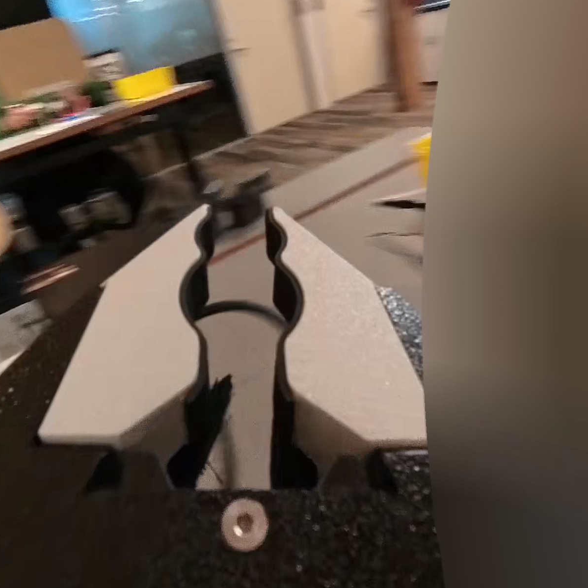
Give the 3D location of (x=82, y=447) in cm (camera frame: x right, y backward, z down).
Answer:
(-3.4, -6.1, 2.4)

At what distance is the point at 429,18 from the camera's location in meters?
4.090

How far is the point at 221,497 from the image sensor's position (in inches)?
2.16

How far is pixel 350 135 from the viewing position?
3.555 metres

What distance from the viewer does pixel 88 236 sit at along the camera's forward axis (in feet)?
7.143

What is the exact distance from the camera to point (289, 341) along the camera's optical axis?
83mm

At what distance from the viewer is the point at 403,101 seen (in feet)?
12.193

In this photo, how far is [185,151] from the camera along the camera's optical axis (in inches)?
82.76

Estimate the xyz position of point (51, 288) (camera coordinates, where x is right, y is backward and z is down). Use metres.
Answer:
(-0.397, -0.598, -0.011)

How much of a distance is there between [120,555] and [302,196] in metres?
0.765

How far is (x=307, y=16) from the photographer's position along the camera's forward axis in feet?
13.509

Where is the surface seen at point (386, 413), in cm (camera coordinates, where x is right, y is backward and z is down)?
(1.5, -7.3, 1.9)

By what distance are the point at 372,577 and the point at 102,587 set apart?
3.1 cm

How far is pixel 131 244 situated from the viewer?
650 millimetres
